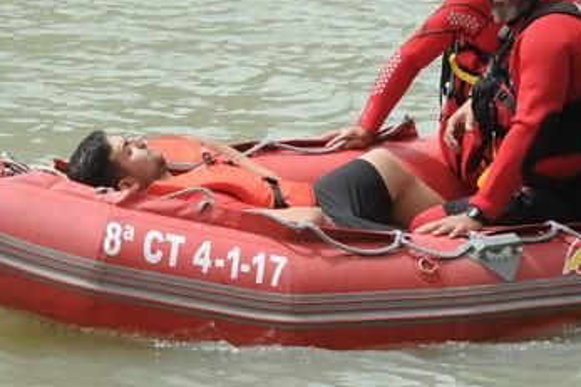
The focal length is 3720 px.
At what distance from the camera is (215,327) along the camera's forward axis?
36.7ft

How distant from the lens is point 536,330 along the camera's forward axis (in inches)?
457

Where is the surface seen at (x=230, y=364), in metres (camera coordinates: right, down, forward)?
(-0.18, 0.51, 11.14)

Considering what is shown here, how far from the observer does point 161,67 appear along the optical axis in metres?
17.8

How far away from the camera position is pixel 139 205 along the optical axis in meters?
11.4

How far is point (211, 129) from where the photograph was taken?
15895mm

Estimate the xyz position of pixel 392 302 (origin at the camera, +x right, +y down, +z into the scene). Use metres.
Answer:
(0.31, 0.33, 11.27)

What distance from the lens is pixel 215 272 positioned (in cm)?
1110

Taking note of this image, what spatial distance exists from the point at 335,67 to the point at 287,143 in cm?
492

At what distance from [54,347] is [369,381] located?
1039 mm

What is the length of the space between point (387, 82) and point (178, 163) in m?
0.96

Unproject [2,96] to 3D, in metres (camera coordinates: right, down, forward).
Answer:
(-1.30, -0.44, 16.80)

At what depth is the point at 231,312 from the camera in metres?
11.1

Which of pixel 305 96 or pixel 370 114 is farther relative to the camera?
pixel 305 96

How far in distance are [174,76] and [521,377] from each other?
6.57 meters

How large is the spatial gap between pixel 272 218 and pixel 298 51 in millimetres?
7100

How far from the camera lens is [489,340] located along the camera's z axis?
11.5 metres

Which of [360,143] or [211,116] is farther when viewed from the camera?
[211,116]

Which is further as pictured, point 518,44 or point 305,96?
point 305,96

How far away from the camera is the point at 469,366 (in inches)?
444

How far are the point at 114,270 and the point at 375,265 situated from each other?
807 millimetres
